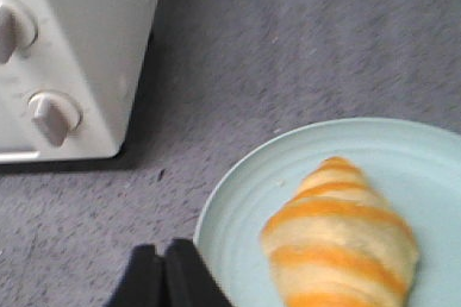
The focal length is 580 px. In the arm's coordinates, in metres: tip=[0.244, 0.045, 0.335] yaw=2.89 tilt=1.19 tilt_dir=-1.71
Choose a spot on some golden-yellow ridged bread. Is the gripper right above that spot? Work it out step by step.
Golden-yellow ridged bread: at (340, 250)
Spot straight below the gripper: below the image
Error right in the image ≈ 0.044 m
Error up in the image ≈ 0.111 m
Image right, in the arm's axes = (cos(yaw), sin(yaw)) = (cos(2.89), sin(2.89)) = (-0.969, 0.249)
Image up, in the arm's axes = (-sin(yaw), cos(yaw)) = (-0.249, -0.969)
Move = error right × image right + error up × image up = 0.044 × (-0.969, 0.249) + 0.111 × (-0.249, -0.969) = (-0.070, -0.097) m
New position = tip + move = (0.244, 0.045) + (-0.070, -0.097) = (0.174, -0.052) m
Distance to move = √((-0.070)² + (-0.097)²) = 0.120 m
Lined up (within 0.02 m)? 0.120 ≥ 0.02, so no
